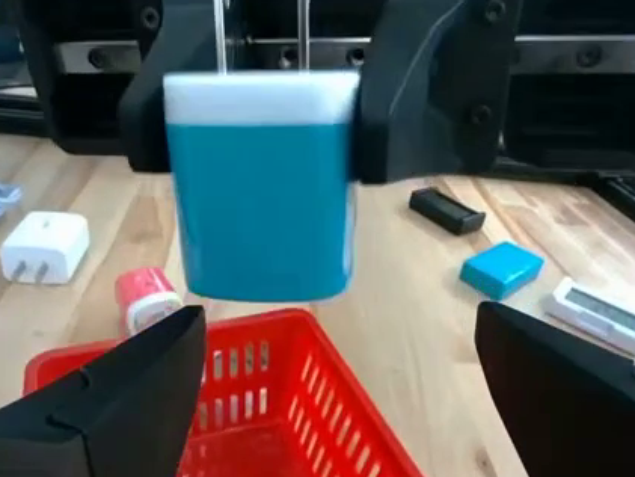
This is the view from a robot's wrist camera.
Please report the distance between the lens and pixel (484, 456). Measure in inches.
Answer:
~9.2 inches
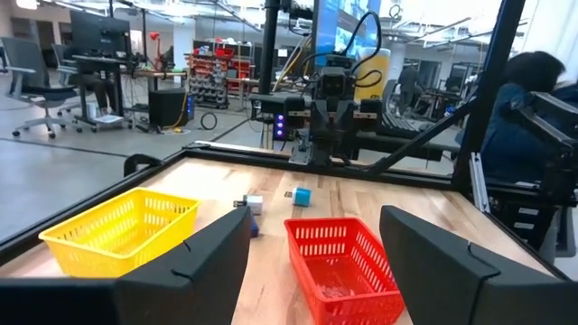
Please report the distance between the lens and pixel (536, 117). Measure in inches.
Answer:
~27.1 inches
